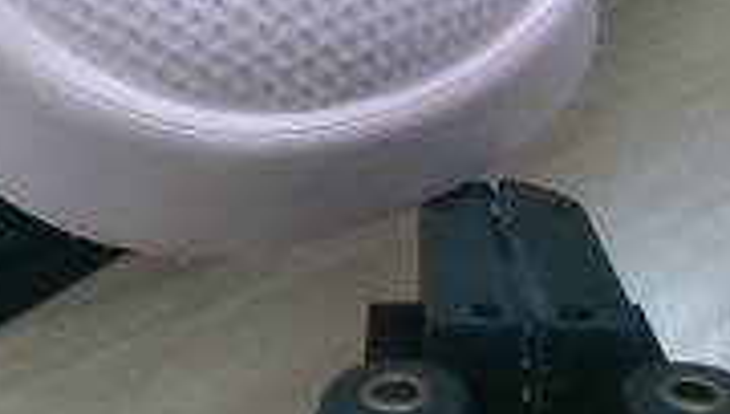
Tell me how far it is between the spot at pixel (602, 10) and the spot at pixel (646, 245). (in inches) Estimated: 3.4 inches.
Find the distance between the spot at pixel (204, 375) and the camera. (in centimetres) Estimated at 19.7 centimetres.
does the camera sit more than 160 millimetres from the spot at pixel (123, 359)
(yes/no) Yes.
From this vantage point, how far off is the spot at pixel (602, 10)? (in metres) 0.263 metres or so.
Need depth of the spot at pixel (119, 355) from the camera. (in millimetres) 202 millimetres.
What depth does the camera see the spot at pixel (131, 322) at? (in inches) Looks like 8.1 inches.
